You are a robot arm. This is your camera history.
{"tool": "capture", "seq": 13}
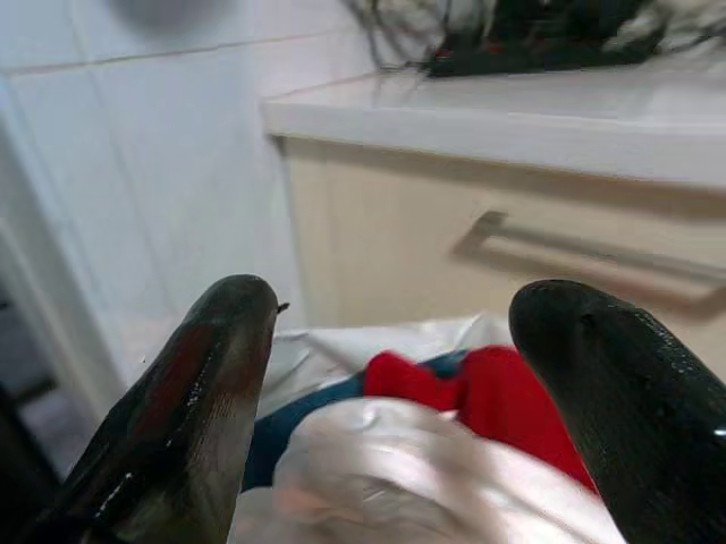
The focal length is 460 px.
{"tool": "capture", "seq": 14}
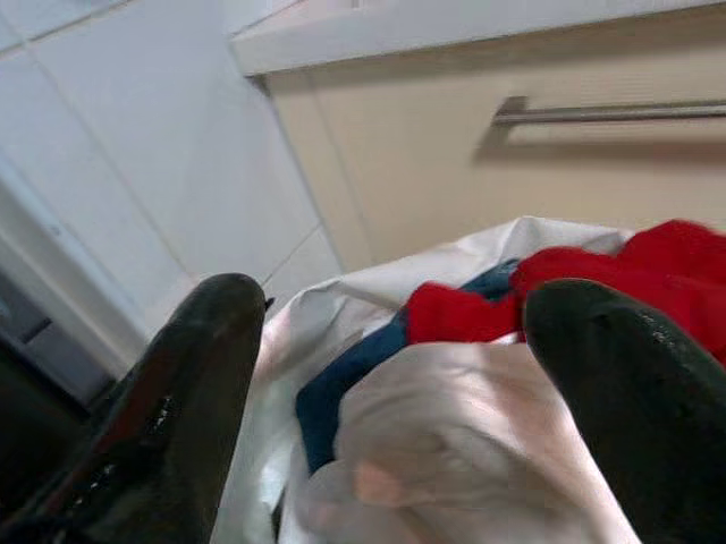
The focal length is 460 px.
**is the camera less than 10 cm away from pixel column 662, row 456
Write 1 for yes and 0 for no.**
1

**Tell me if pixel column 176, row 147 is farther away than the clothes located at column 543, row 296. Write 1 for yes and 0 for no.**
1

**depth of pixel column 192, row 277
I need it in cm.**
43.8 cm

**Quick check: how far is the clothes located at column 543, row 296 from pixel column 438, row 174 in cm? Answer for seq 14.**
31.0 cm

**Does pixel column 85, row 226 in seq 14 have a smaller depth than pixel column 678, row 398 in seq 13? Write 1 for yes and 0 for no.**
0

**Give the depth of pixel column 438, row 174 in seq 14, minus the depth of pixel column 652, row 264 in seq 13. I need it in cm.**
8.6 cm

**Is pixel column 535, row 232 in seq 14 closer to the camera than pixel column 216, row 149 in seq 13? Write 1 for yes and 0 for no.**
1

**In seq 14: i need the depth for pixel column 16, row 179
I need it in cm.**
31.9 cm

